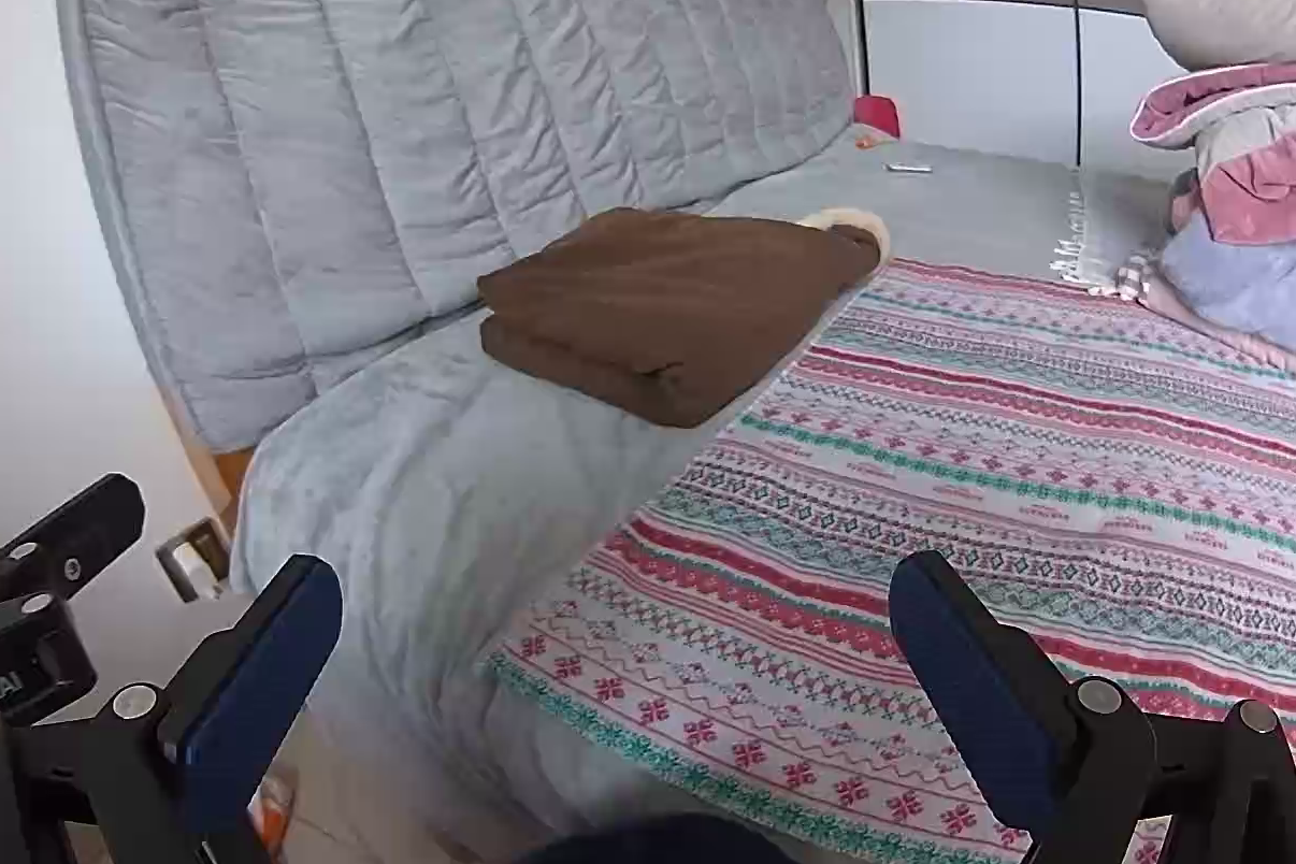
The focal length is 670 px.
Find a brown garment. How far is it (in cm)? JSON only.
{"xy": [679, 311], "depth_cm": 61.4}
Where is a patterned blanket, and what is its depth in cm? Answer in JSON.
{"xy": [1046, 471], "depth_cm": 43.1}
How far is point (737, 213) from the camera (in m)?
1.081
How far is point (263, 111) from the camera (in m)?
0.537
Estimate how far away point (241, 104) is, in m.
0.518
